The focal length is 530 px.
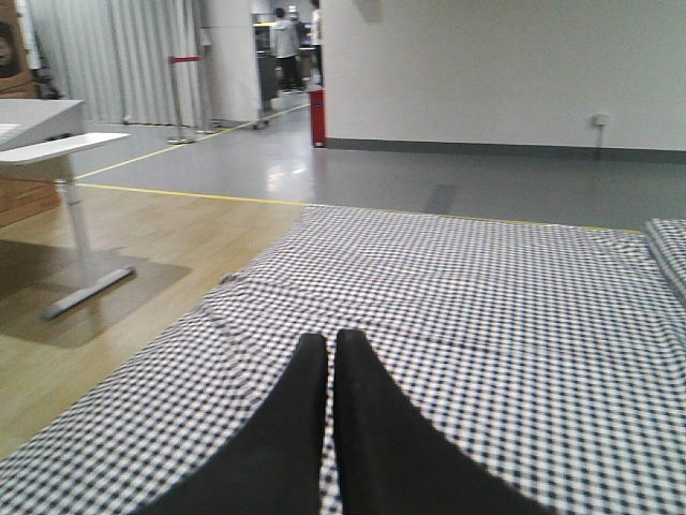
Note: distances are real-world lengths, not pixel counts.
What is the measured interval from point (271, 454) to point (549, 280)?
50.47 inches

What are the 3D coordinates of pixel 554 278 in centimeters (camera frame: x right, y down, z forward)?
(52.0, 9.8, 124.9)

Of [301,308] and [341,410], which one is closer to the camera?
[341,410]

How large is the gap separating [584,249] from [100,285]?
1.98 meters

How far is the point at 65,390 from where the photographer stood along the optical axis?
1.72 meters

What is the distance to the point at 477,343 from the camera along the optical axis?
1.00 m

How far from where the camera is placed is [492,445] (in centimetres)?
71.9

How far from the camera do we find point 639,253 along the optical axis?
1.38m

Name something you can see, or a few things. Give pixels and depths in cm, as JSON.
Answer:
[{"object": "bed", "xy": [482, 302], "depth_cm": 115.3}]

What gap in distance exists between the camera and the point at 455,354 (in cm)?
96.3

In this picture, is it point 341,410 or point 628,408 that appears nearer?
point 341,410

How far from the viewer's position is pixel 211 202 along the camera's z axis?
3.67m

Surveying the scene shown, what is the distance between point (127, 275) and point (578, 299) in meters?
2.05

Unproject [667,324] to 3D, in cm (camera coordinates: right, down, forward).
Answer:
(65.0, 17.1, 104.1)

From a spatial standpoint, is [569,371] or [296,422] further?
[569,371]

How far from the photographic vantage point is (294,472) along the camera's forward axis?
6.7cm

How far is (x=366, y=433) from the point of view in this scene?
0.08m

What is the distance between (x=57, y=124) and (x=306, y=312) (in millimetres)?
1716
